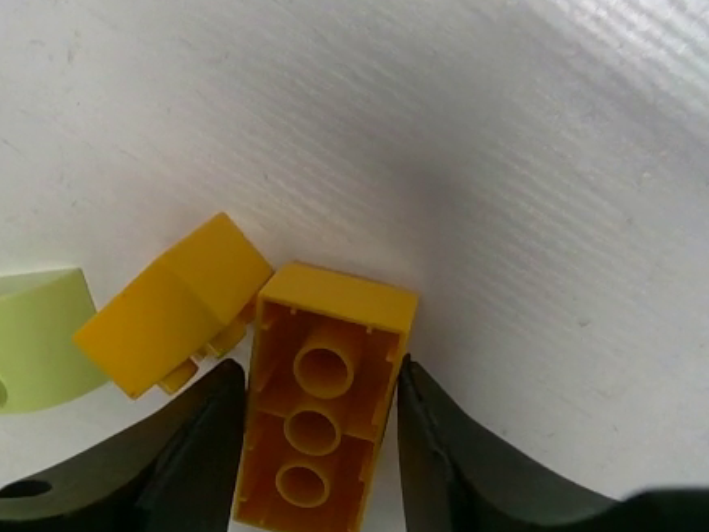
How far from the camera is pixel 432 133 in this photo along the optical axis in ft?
0.442

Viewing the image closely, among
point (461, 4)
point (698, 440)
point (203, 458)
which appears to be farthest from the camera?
point (698, 440)

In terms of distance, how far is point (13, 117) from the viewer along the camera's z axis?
0.499 ft

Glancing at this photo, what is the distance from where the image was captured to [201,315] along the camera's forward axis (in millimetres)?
124

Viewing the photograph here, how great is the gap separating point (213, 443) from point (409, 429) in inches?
1.26

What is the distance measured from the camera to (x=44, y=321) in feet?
0.509

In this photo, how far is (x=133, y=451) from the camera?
89 mm

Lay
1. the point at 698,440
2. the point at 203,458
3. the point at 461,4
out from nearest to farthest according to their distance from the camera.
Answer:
the point at 203,458
the point at 461,4
the point at 698,440

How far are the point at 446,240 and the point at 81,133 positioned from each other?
0.089 m

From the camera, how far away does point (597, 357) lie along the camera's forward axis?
0.144 metres

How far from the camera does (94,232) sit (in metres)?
0.159

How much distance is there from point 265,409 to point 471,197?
0.064 m

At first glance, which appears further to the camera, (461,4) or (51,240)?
(51,240)

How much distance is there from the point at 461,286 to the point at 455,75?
0.149 feet

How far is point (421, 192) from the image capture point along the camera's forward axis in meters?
0.139

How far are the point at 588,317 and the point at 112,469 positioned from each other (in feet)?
0.342

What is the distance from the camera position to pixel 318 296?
0.134m

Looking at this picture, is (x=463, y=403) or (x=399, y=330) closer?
(x=399, y=330)

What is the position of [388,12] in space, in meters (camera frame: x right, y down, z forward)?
(0.007, -0.050, 0.128)

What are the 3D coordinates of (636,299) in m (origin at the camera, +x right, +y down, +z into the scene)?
(0.061, 0.007, 0.138)

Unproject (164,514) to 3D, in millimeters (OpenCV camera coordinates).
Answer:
(-24, 31, 76)

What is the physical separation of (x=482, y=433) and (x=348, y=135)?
7.0cm
